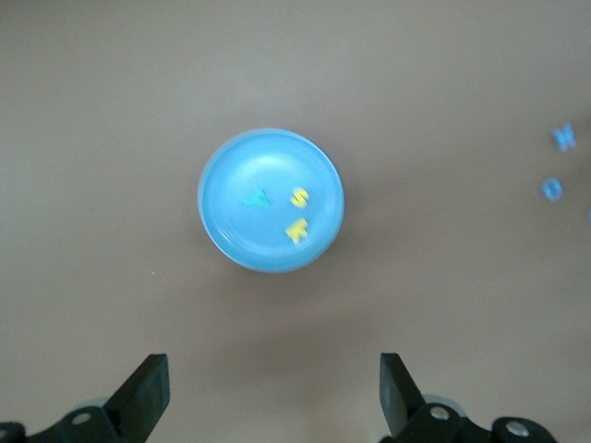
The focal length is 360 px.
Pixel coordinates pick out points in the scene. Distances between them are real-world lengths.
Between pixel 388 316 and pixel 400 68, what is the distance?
14.38 inches

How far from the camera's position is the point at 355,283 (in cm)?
55.0

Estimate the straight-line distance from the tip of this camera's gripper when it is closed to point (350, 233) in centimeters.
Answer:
38.1

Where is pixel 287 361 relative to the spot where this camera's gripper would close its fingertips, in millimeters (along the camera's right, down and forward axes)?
(-7, 157, 412)

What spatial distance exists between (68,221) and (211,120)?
0.837 ft

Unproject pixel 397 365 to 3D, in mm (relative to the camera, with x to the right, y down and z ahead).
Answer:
(38, 53, 135)

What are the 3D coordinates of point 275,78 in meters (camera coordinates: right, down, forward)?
(-0.031, -0.197, 0.480)

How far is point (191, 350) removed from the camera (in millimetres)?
567

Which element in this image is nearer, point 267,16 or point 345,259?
point 267,16

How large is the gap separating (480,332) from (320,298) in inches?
10.61

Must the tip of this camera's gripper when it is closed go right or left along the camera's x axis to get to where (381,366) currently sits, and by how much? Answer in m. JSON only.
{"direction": "right", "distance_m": 0.044}

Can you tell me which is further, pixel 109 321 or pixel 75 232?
pixel 109 321

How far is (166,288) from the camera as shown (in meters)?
0.541

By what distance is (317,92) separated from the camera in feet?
1.593

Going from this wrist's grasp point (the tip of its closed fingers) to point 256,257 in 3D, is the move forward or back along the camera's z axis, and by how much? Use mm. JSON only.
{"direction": "forward", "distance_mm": 357}

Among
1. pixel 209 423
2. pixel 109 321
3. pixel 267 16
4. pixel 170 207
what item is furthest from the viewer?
pixel 209 423

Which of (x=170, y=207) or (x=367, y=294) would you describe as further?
(x=367, y=294)

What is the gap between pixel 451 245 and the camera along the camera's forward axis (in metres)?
0.542

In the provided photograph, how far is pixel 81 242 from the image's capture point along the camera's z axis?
1.709 ft

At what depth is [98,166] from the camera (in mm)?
497

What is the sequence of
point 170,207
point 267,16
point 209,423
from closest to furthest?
point 267,16
point 170,207
point 209,423

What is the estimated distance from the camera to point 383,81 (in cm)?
48.6

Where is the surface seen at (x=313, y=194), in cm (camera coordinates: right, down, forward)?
(2.1, -4.5, 51.0)

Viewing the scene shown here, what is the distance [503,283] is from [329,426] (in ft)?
1.226

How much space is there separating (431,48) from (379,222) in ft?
0.813

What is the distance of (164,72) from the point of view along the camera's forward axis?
473 millimetres

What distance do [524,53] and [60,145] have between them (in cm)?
64.9
